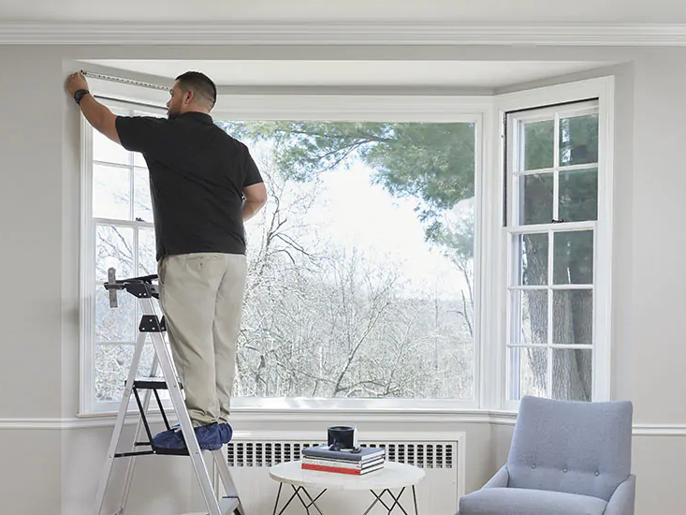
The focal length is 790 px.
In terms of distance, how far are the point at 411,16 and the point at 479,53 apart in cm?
43

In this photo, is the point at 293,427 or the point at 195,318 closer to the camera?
the point at 195,318

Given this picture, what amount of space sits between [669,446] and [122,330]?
9.21ft

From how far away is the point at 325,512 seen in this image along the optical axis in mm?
4202

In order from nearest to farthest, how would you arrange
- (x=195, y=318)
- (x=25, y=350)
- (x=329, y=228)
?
(x=195, y=318) < (x=25, y=350) < (x=329, y=228)

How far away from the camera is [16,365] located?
151 inches

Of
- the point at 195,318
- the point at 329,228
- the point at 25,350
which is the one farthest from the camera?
the point at 329,228

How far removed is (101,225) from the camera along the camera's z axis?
13.3 ft

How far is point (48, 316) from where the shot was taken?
12.7ft

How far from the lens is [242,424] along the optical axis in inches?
170

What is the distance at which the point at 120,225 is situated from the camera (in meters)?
4.12

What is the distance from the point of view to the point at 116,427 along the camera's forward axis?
11.6 feet

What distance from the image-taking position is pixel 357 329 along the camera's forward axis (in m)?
4.52

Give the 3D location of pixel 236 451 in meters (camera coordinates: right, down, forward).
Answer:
(-0.57, 1.04, 4.24)

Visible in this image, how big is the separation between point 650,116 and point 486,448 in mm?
1931

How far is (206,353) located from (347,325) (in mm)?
1391

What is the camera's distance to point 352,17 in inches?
149

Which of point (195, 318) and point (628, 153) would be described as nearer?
point (195, 318)

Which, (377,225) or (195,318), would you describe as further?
(377,225)

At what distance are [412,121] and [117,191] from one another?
1667 mm

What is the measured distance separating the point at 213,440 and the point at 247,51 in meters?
1.91

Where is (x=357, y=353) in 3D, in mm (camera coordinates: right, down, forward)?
(85, 548, 4517)

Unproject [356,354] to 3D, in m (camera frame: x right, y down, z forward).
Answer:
(0.07, 0.55, 4.52)
